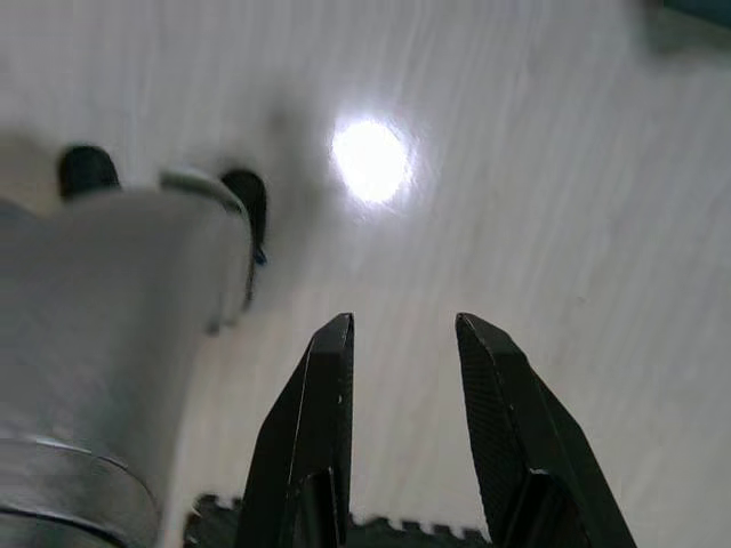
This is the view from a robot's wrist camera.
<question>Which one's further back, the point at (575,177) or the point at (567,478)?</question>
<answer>the point at (575,177)</answer>
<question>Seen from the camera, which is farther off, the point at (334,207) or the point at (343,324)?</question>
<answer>the point at (334,207)</answer>
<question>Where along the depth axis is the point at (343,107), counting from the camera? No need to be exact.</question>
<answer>0.58 m</answer>
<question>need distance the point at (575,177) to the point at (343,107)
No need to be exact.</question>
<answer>0.33 m</answer>
